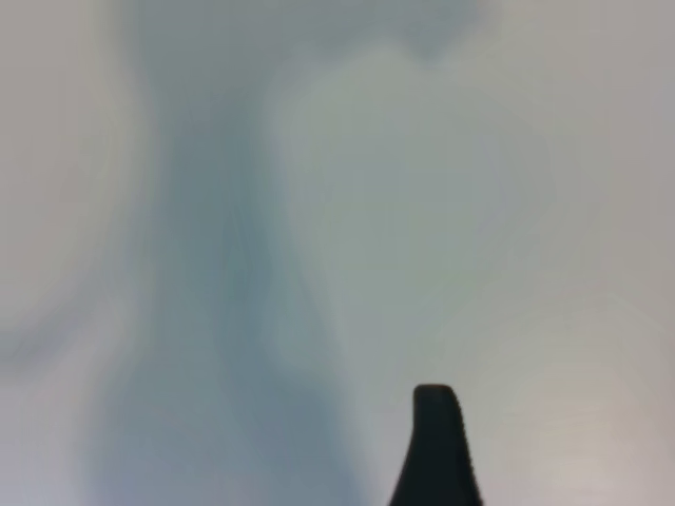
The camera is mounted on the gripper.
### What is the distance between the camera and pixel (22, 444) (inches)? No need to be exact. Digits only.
11

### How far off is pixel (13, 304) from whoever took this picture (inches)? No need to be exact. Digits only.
10

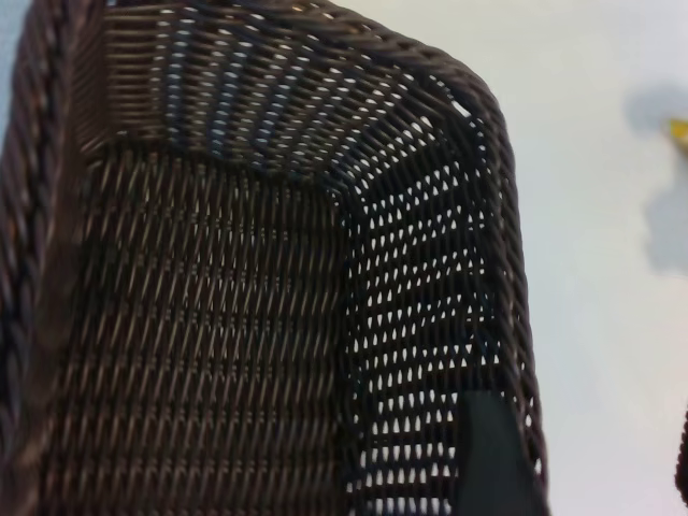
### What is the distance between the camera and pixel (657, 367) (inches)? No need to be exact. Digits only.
15

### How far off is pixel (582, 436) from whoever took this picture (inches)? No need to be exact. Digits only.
13

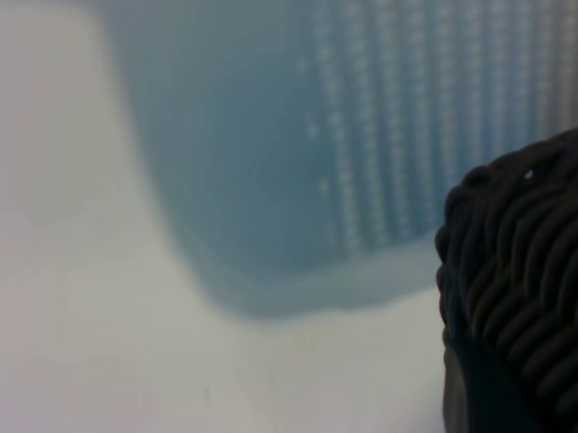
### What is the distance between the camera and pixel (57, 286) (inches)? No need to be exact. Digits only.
6

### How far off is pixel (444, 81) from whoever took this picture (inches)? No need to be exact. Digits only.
6

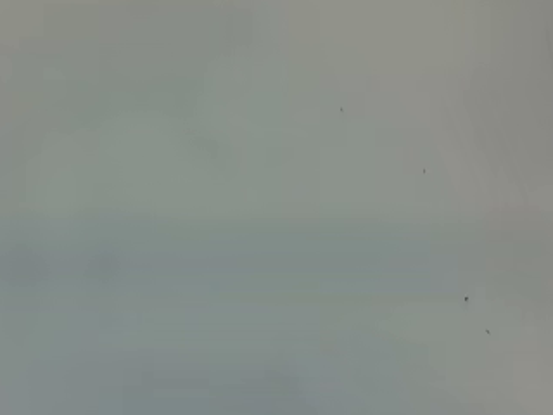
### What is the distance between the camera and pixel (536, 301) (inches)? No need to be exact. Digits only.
12

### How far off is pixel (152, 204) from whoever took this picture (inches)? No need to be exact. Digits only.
12

